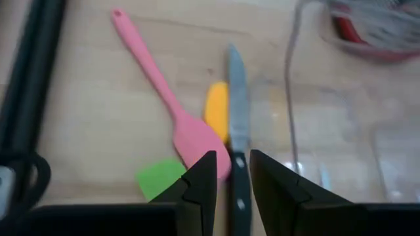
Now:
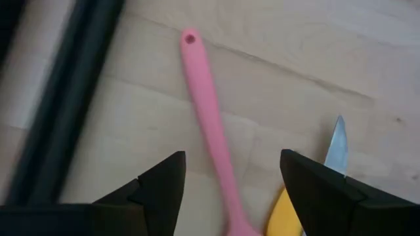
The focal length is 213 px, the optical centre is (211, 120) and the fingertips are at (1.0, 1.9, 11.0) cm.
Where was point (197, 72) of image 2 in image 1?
[128, 30]
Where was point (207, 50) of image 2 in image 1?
[132, 19]
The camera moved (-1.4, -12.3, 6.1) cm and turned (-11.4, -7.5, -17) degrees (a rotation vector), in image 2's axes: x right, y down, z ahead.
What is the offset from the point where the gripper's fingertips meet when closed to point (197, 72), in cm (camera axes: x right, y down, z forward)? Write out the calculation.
Same point in image 1: (128, 30)
Lens distortion: small
Corrected for the turn = (128, 30) rotated by (11.4, 7.5, 17) degrees = (189, -39)
Parallax in y = -39 - 72 = -111 px
Pixels from centre = -39 - 120 = -159 px
Depth = (focal length * move down - pixels from centre * move ahead) / parallax = (213 * (-12.3) - (-159) * 6.1) / (-111) = (-2619.9 - (-969.9)) / (-111) = -1650 / (-111) = 14.9 cm
Right of the camera = (x - centre x) * depth / focal length = (197 - 211) * 14.9 / 213 = -1.0 cm
Down from the camera = (y - centre y) * depth / focal length = (72 - 120) * 14.9 / 213 = -3.4 cm
From the fingertips = (right, down, depth) - fingertips = (-1.0, -3.4, 14.9) - (1.0, 1.9, 11.0) = (-2.0, -5.3, 3.9) cm
Between the fingers? no
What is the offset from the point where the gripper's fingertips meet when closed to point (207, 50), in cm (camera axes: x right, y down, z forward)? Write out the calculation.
Same point in image 1: (132, 19)
Lens distortion: small
Corrected for the turn = (132, 19) rotated by (11.4, 7.5, 17) degrees = (196, -52)
Parallax in y = -52 - 50 = -102 px
Pixels from centre = -52 - 120 = -172 px
Depth = (focal length * move down - pixels from centre * move ahead) / parallax = (213 * (-12.3) - (-172) * 6.1) / (-102) = (-2619.9 - (-1049.2)) / (-102) = -1570.7 / (-102) = 15.4 cm
Right of the camera = (x - centre x) * depth / focal length = (207 - 211) * 15.4 / 213 = -0.3 cm
Down from the camera = (y - centre y) * depth / focal length = (50 - 120) * 15.4 / 213 = -5.1 cm
From the fingertips = (right, down, depth) - fingertips = (-0.3, -5.1, 15.4) - (1.0, 1.9, 11.0) = (-1.3, -7.0, 4.4) cm
Between the fingers? no
